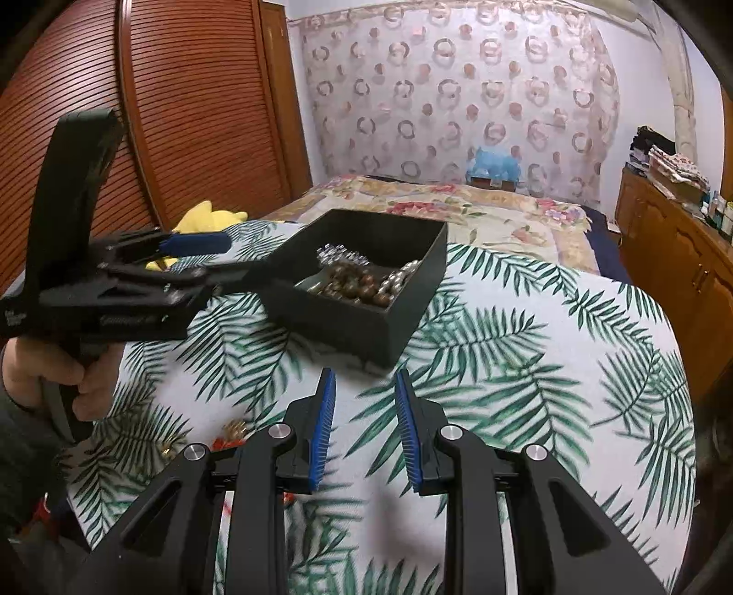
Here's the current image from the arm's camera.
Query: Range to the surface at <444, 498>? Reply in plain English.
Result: The surface at <444, 498> is at a depth of 0.125 meters.
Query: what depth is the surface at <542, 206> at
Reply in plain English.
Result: Along the camera's viewing axis, the surface at <542, 206> is 1.054 meters out.
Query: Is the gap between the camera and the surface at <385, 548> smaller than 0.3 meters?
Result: yes
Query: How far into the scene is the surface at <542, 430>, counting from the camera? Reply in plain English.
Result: The depth of the surface at <542, 430> is 0.141 meters.
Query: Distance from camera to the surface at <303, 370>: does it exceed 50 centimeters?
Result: no
